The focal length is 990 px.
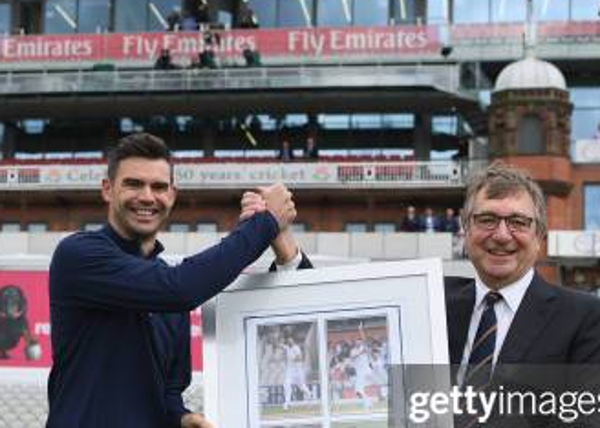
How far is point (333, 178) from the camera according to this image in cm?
4312

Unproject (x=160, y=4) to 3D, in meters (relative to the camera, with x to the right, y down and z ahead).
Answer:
(-7.42, -11.05, 53.22)

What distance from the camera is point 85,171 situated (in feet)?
145

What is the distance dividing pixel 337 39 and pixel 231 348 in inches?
1701

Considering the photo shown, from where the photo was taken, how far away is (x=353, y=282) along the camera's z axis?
393 cm

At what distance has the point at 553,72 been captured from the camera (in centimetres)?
4310

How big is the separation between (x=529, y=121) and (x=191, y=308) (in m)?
39.8

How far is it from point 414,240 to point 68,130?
20214 mm

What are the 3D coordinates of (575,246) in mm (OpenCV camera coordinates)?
(10753, 1263, 38809)

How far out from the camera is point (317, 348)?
154 inches

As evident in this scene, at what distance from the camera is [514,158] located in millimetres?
41739

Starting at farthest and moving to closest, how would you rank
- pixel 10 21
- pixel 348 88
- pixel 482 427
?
pixel 10 21 → pixel 348 88 → pixel 482 427

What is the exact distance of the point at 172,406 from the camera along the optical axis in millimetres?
4291

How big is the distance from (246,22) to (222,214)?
10.1 m

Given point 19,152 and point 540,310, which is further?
point 19,152

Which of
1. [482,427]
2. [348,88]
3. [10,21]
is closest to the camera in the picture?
[482,427]

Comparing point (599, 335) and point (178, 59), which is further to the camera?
point (178, 59)

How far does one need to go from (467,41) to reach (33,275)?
23.4 m

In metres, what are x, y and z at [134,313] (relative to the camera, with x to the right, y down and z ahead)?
(-0.73, 0.44, 4.31)

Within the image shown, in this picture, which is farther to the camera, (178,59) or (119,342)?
(178,59)

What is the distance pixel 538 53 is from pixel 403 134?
718cm

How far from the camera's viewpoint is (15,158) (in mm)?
49650

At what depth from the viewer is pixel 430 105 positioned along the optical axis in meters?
46.3
